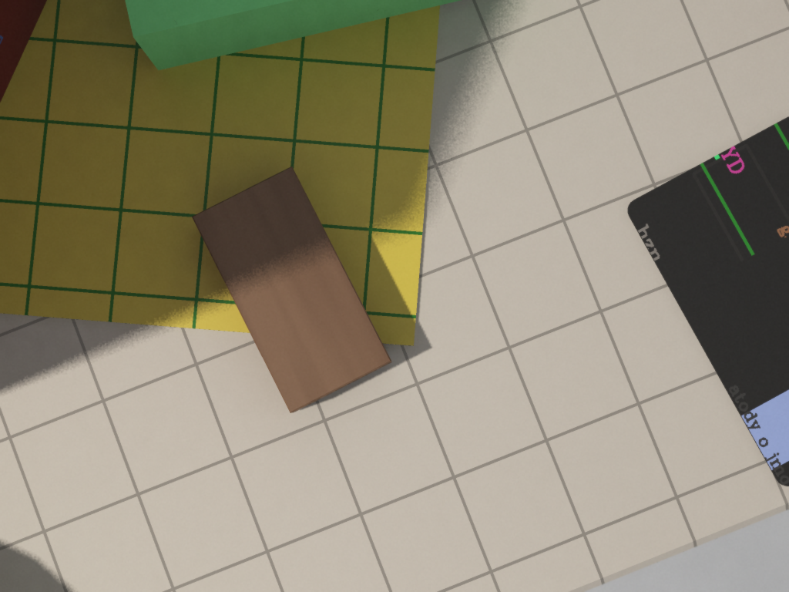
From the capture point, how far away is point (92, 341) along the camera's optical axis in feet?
0.992

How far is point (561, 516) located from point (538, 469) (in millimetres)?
14

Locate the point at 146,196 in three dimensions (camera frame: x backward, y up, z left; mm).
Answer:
(-304, 27, 66)

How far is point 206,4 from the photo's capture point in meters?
0.278

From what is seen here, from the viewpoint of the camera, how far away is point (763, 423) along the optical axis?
300mm

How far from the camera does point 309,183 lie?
305 millimetres

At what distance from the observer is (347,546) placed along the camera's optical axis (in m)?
0.298

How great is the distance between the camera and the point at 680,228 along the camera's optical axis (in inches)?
11.97

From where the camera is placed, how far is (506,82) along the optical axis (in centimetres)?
30.8

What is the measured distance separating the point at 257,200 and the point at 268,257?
1.5 cm

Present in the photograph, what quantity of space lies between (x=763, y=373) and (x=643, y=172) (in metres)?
0.062

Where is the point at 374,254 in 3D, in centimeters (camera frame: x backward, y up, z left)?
(-30.3, 1.1, 0.5)

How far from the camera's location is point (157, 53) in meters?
0.293

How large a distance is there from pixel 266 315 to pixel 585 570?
0.350ft

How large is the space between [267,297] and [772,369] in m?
0.134

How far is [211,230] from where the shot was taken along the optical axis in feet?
0.948

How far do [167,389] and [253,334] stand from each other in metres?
0.032

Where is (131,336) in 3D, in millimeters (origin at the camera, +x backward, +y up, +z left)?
(-303, -11, 70)
